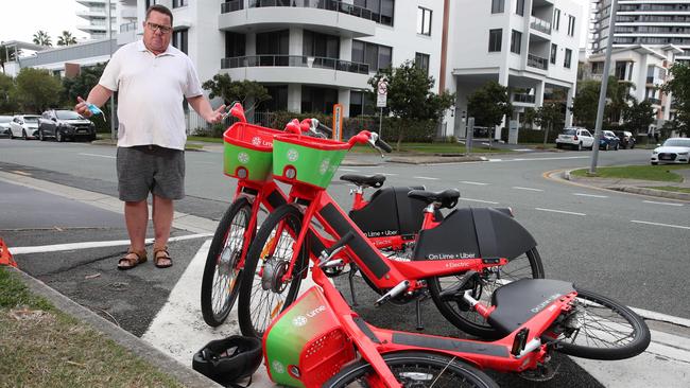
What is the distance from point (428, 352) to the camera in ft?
7.88

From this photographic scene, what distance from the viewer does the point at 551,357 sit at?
10.4 feet

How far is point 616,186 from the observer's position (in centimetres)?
1512

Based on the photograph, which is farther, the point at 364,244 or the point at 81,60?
the point at 81,60

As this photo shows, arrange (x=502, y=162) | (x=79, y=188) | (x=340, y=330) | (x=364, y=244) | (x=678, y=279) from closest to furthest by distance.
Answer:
(x=340, y=330) < (x=364, y=244) < (x=678, y=279) < (x=79, y=188) < (x=502, y=162)

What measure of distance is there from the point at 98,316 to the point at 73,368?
679 mm

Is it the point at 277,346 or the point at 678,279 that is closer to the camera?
the point at 277,346

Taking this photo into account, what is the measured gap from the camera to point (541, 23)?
45469 mm

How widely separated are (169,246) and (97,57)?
2265 inches

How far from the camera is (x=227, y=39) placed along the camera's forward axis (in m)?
35.8

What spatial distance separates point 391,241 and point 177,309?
1720 mm

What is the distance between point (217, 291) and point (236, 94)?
28.6 m

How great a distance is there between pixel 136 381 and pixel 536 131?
51.0 meters

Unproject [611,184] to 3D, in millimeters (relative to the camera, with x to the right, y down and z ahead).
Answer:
(7823, -264, 15547)

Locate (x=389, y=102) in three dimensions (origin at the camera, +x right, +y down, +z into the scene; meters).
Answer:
(2.26, -4.70, 27.17)

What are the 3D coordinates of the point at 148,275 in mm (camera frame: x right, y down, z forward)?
(-1667, 688, 4492)

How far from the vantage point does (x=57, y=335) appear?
285 cm

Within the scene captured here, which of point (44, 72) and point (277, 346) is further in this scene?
point (44, 72)

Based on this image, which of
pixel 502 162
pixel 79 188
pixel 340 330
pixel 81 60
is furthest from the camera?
pixel 81 60

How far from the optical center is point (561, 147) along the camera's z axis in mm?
41500

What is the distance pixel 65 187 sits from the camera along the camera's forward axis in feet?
32.2

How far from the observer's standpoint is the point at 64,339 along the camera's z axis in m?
2.81

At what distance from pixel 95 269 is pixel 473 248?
3.19 m
